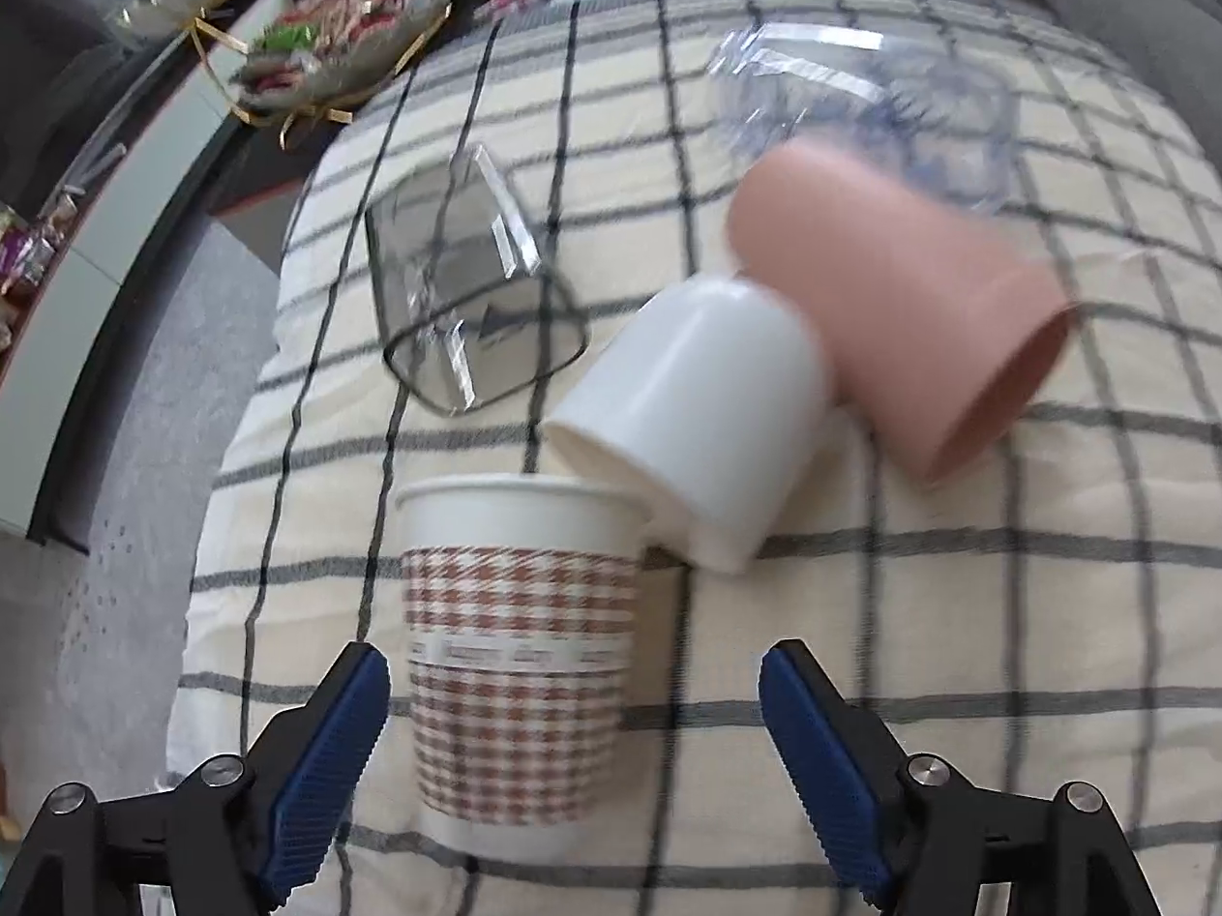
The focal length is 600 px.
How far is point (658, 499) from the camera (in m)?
0.139
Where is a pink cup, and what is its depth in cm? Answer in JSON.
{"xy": [938, 328], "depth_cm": 11.8}
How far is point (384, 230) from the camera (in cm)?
20.1
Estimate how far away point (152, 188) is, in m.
1.108
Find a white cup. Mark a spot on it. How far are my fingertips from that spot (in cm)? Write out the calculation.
Where the fingertips would meet: pixel (579, 658), depth ≈ 12.9 cm
White cup: pixel (701, 411), depth ≈ 13.1 cm
Forward = object depth − fingertip depth = 13.1 − 12.9 = 0.2 cm
Right of the fingertips ≈ 2.7 cm
Down from the fingertips ≈ -5.5 cm
Distance = √(forward² + right² + down²) = √(0.2² + 2.7² + (-5.5)²) = 6.1 cm
